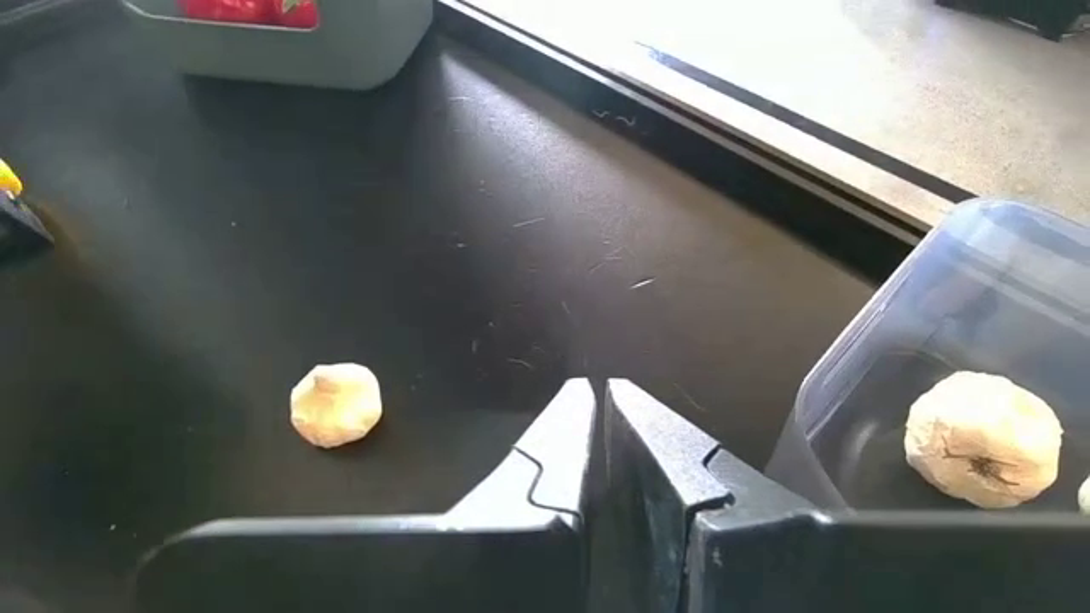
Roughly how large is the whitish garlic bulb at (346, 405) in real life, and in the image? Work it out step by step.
Actual size ~ 3.4 cm
Edges: (292, 405), (380, 405)
Size in pixels = 380 - 292 = 88 px
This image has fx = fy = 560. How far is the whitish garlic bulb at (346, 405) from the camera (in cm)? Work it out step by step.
Distance from the camera = focal length * actual size / size in pixels = 560 * 3.4 / 88 = 21.6 cm
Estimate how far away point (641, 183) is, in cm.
32.7
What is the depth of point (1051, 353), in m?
0.21
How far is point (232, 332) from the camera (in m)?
0.27
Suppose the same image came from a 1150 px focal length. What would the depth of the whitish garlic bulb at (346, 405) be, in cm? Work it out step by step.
Distance from the camera = focal length * actual size / size in pixels = 1150 * 3.4 / 88 = 44.4 cm
